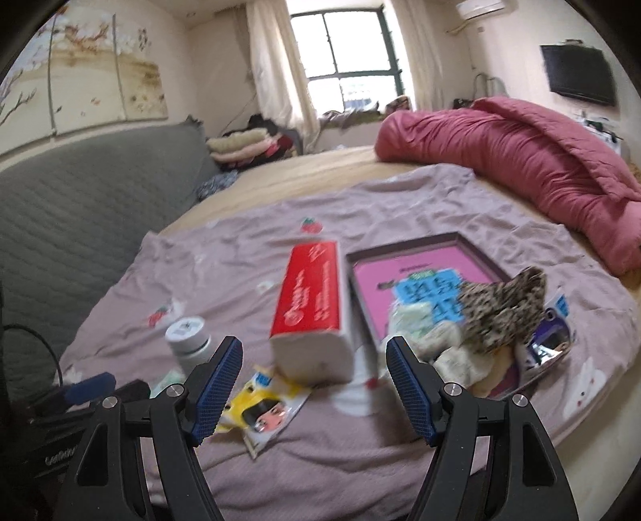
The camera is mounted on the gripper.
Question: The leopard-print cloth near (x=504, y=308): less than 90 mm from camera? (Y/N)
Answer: N

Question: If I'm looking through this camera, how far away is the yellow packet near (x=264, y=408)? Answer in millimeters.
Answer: approximately 230 mm

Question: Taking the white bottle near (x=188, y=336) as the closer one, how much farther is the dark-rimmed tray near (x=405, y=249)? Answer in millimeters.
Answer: approximately 190 mm

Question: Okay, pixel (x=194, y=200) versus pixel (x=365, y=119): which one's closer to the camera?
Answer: pixel (x=194, y=200)

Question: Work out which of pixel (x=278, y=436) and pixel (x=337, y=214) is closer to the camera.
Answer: pixel (x=278, y=436)

